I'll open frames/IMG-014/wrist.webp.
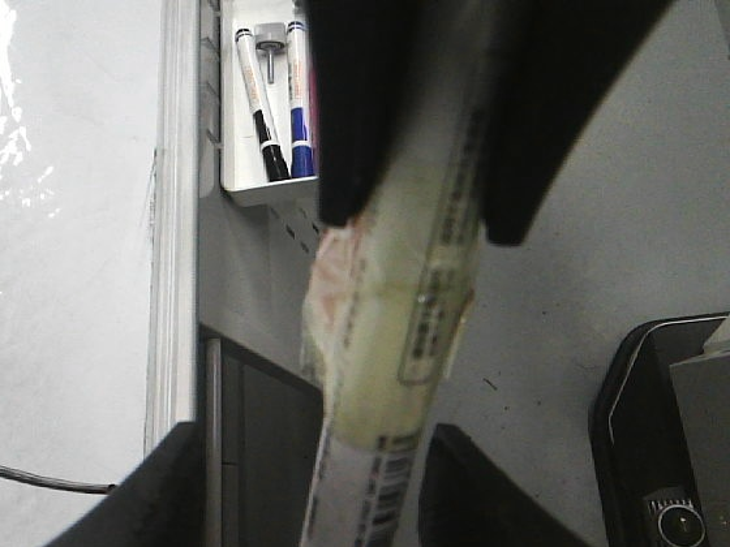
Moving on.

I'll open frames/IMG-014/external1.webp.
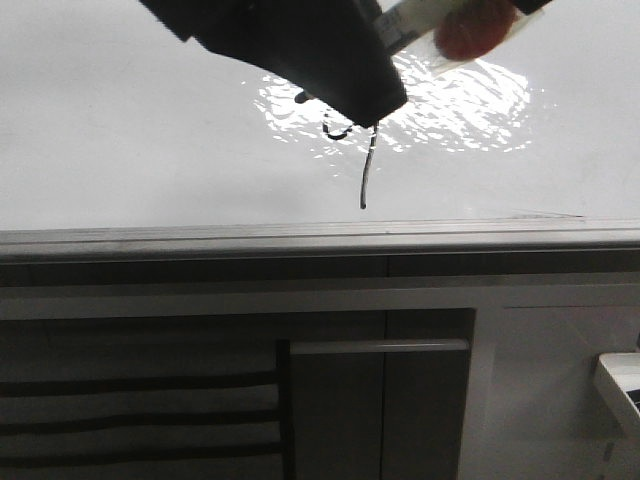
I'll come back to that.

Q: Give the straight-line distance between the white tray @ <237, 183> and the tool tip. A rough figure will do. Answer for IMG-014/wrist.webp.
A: about 35cm
